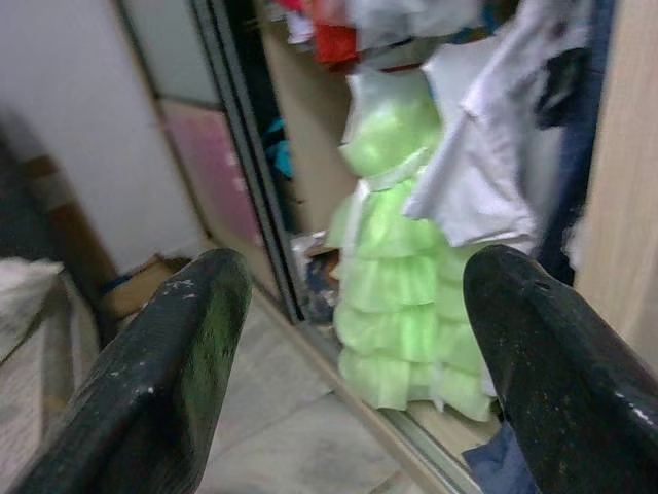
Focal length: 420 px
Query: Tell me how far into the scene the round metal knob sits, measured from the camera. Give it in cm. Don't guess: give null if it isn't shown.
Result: null
Query: How far does the camera sit from the light green frilly dress in cm? Don't guess: give null if it isn't shown.
Result: 74.5
